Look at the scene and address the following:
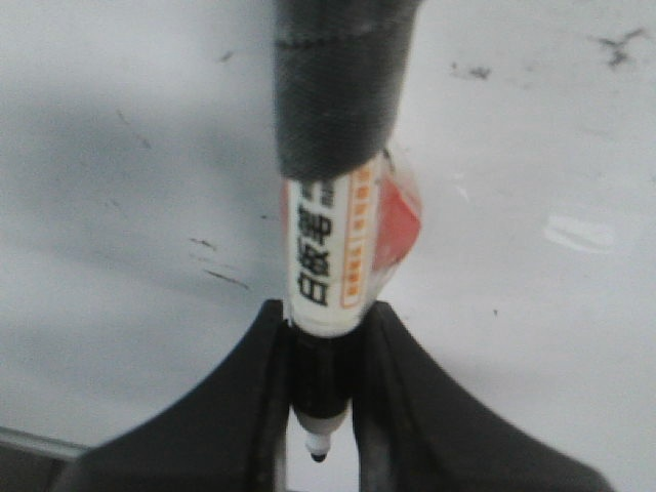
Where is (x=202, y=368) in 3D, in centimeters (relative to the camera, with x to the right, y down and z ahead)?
(-4.4, 5.1, 17.7)

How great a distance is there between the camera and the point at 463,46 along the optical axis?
9.2 cm

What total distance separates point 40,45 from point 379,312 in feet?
0.30

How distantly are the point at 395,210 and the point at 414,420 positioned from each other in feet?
0.14

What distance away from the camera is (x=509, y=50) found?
3.60 inches

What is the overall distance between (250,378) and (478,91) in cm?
6.7

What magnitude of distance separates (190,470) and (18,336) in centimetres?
16.5

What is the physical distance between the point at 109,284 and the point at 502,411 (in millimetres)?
129

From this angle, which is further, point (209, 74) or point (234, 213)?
point (234, 213)

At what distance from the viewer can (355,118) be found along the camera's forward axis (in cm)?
6.9

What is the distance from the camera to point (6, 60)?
111 millimetres

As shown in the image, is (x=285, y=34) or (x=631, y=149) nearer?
(x=285, y=34)

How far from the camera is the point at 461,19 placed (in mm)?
90

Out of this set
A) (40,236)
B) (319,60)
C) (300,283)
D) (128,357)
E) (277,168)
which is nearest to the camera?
(319,60)

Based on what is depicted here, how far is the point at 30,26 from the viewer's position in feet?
0.34

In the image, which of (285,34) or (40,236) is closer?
(285,34)

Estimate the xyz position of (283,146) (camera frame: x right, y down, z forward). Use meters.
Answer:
(-0.007, -0.012, 0.076)

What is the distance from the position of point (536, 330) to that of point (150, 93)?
0.11 m

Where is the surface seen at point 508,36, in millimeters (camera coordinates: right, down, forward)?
(32, -33, 90)

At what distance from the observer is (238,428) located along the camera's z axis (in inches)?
2.58

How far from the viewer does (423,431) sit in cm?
6.6

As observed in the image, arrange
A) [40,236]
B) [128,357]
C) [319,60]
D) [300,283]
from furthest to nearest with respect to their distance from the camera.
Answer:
[128,357] > [40,236] > [300,283] > [319,60]

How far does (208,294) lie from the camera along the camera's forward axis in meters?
0.15
